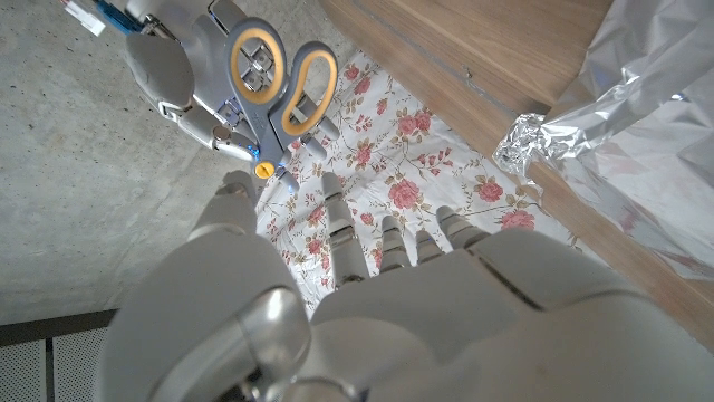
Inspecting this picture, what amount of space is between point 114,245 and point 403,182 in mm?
1109

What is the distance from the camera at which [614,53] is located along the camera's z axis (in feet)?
0.545

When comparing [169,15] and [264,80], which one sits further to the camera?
[264,80]

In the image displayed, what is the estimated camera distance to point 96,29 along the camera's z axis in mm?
202

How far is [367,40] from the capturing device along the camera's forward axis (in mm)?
671

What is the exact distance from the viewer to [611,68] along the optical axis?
0.173m

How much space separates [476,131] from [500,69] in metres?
0.225

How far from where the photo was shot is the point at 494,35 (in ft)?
0.853

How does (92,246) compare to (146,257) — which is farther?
(146,257)

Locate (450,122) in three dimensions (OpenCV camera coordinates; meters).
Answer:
(0.243, -0.193, 0.612)

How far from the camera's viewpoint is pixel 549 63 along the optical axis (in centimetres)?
23.0

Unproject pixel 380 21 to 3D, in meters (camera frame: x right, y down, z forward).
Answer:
(0.058, -0.336, 0.490)

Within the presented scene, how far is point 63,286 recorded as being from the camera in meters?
0.953

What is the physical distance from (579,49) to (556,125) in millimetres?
57

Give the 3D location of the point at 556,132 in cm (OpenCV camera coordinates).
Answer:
(19.2, -6.5, 23.3)

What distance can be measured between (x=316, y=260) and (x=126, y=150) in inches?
26.03

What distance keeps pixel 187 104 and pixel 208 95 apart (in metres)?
0.053

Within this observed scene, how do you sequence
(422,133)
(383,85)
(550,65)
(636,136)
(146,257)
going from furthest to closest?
(146,257)
(383,85)
(422,133)
(550,65)
(636,136)

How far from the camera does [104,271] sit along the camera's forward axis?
101.5cm

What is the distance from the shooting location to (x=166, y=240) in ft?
3.588

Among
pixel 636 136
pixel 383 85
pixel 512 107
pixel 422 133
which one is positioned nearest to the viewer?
pixel 636 136

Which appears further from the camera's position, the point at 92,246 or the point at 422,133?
the point at 92,246

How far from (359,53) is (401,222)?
22.18 inches
